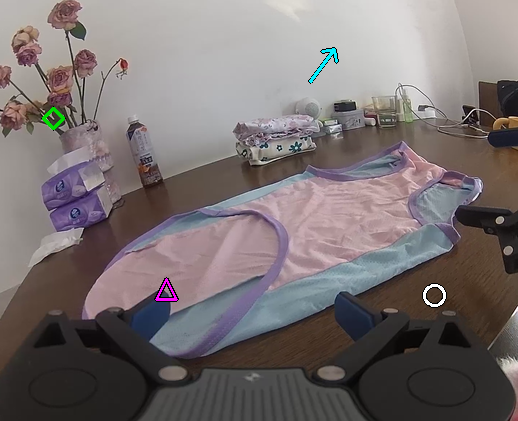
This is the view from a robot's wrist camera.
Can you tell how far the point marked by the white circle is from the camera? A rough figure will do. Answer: Maybe 17 cm.
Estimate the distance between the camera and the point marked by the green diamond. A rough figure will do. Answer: Approximately 52 cm.
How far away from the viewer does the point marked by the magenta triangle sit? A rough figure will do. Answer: Approximately 25 cm.
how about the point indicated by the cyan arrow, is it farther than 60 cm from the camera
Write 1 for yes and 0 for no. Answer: 1
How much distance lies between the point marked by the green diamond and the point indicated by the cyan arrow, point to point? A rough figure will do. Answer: Roughly 94 cm.
